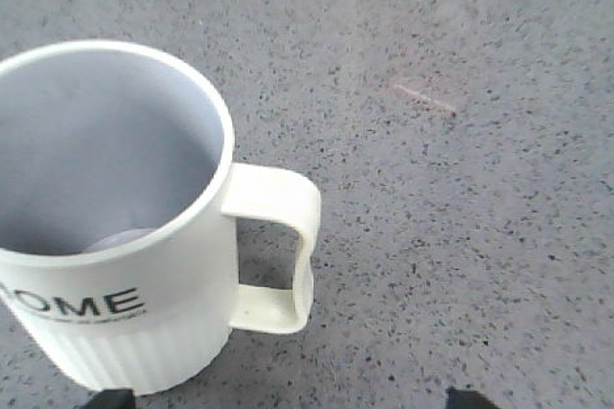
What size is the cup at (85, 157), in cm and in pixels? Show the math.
Actual span ≈ 11.2 cm
Opposite edges: (4, 60), (230, 329)
Span in pixels = √((230 − 4)² + (329 − 60)²) = 351 px
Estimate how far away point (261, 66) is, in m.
0.330
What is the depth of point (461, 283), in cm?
26.7
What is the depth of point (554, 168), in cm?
30.0
